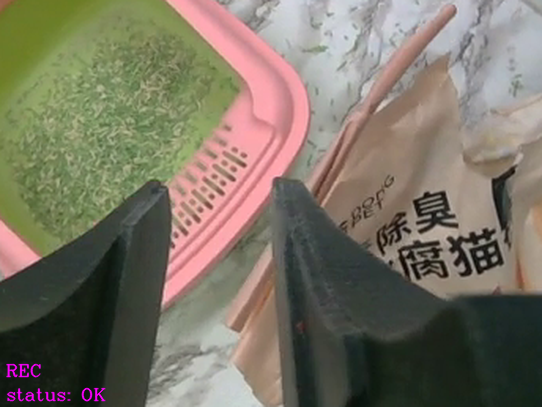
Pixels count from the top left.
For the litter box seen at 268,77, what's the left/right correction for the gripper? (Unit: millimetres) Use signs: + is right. +24
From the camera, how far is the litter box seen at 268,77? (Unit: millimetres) 484
